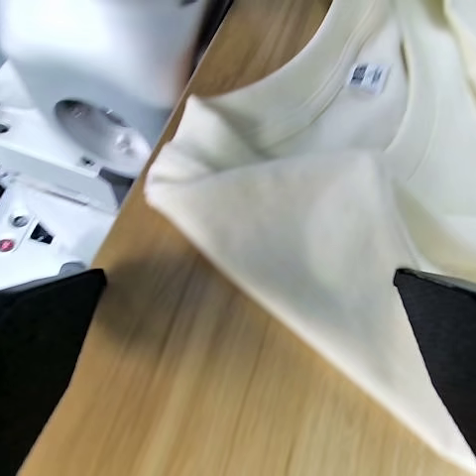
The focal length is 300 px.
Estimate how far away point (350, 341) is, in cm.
10.9
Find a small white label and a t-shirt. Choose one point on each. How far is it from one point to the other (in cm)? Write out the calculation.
Small white label: pixel (367, 78), depth: about 14.9 cm
T-shirt: pixel (336, 164), depth: about 13.0 cm
Gap in the image plane: about 5.2 cm
Depth gap = 14.9 - 13.0 = 1.9 cm
Straight-line distance = sqrt(gap in the image plane^2 + depth gap^2) = sqrt(5.2^2 + 1.9^2) = 5.5 cm
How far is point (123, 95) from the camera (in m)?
0.144
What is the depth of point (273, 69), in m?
0.135
